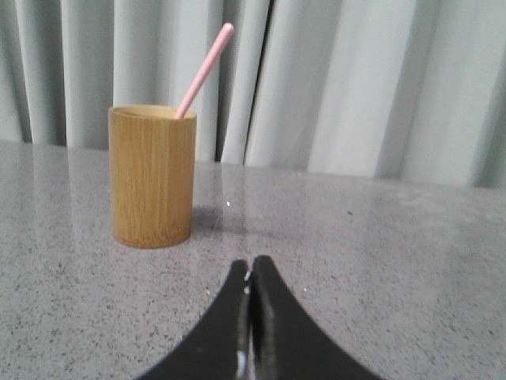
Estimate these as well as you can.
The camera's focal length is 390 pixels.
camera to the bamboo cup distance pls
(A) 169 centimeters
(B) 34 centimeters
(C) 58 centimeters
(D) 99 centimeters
B
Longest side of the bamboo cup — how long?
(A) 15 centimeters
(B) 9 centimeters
A
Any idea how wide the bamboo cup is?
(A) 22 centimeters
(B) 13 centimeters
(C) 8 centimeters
C
